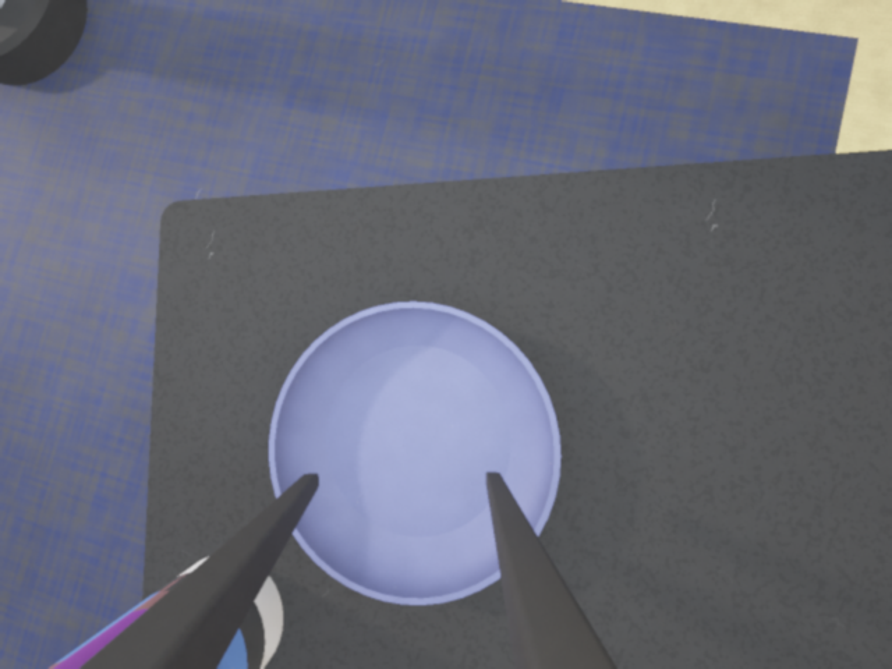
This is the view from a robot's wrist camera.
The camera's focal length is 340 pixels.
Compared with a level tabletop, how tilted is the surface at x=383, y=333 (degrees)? 32
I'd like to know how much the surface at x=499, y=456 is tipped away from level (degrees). 0
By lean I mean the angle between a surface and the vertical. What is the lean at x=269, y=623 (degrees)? 1
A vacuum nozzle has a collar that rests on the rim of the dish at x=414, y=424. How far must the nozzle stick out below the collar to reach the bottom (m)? 0.019
